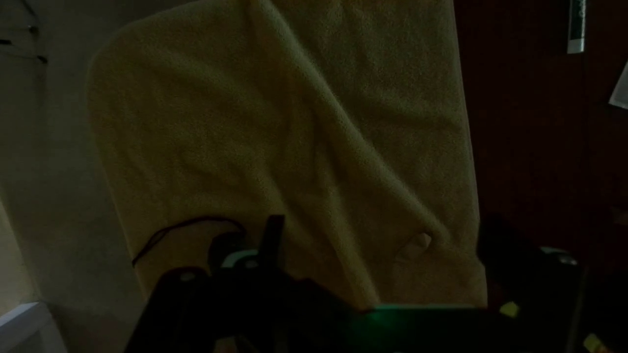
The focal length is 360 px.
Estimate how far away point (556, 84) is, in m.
0.517
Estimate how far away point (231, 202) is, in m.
0.595
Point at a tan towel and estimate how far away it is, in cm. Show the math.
Location: (277, 104)
Endpoints: (101, 157), (470, 149)
Size in the image = sqrt((470 - 101)^2 + (157 - 149)^2) = 369 px
Actual size ≈ 60.6 cm
Depth = focal length * actual size / size in the image = 360 * 60.6 / 369 = 59.1 cm
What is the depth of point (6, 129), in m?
1.565
